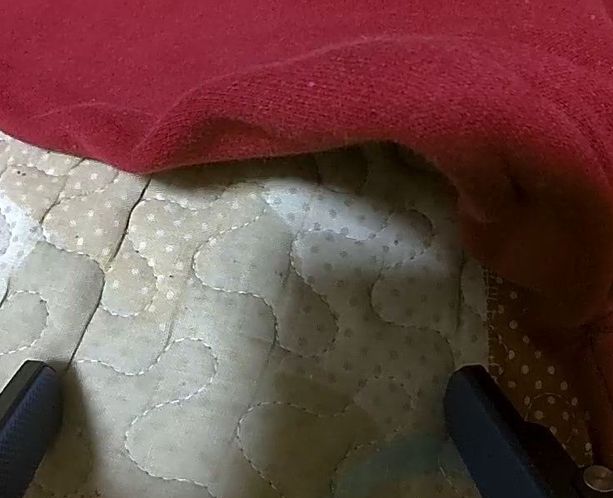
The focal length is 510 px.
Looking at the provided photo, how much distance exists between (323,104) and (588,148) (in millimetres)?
51

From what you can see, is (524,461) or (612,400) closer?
(524,461)

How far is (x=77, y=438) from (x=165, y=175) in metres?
0.07

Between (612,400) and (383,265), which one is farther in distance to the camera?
(383,265)

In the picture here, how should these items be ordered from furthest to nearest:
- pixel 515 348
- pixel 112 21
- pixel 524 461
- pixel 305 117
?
pixel 112 21, pixel 515 348, pixel 305 117, pixel 524 461

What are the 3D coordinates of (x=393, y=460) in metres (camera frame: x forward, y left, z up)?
(0.106, -0.020, -0.046)

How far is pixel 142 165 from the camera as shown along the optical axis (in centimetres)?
13.0

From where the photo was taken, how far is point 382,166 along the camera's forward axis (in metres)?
0.15

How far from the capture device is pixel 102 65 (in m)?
0.14

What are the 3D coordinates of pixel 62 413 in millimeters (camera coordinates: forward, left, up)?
(103, 54, -38)

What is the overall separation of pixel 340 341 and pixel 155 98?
81 millimetres

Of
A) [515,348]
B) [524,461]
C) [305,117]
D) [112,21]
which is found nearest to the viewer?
[524,461]

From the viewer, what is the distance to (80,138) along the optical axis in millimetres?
134

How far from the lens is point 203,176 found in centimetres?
13.9

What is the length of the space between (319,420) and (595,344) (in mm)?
69

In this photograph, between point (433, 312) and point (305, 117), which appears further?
point (433, 312)

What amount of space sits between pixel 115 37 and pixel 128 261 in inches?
3.05

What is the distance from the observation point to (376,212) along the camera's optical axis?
13.9 centimetres

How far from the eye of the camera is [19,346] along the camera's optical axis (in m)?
0.11

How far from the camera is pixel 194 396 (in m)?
0.11

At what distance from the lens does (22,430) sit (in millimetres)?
84

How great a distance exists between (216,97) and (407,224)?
0.06 meters

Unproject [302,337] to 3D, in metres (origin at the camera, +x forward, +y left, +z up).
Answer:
(0.120, 0.001, -0.021)
